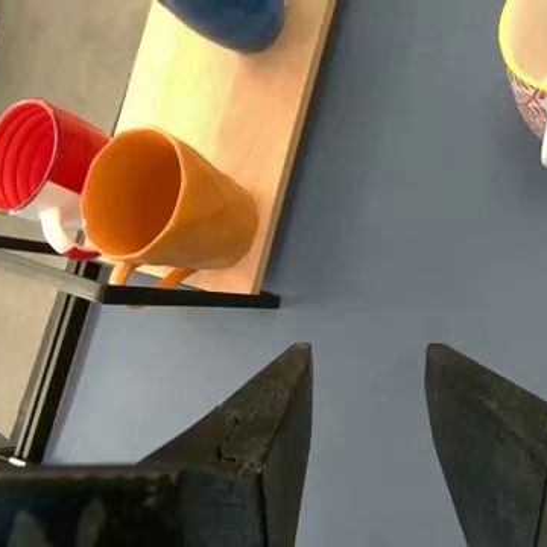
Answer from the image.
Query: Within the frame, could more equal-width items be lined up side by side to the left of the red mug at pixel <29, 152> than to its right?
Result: no
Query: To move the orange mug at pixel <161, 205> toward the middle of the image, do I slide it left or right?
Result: right
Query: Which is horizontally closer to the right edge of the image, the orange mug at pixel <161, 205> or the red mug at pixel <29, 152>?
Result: the orange mug
